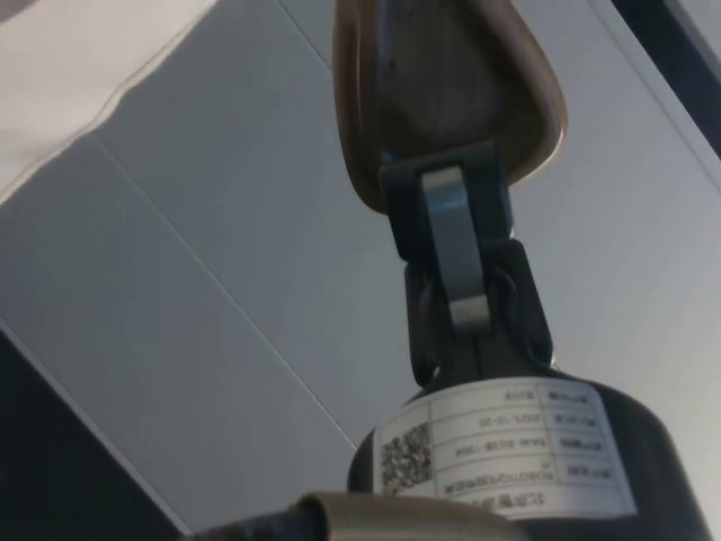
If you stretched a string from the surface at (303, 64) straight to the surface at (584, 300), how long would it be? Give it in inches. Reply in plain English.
Measured point to point, the surface at (303, 64) and the surface at (584, 300) are 24.3 inches apart.

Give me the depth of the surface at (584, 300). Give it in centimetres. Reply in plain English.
The surface at (584, 300) appears at a camera distance of 118.4 centimetres.

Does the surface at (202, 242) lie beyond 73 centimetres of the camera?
yes

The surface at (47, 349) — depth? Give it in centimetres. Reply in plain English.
In this image, the depth of the surface at (47, 349) is roughly 132.8 centimetres.

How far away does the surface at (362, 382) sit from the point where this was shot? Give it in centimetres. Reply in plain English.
The surface at (362, 382) is at a depth of 127.8 centimetres.

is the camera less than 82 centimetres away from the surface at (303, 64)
no

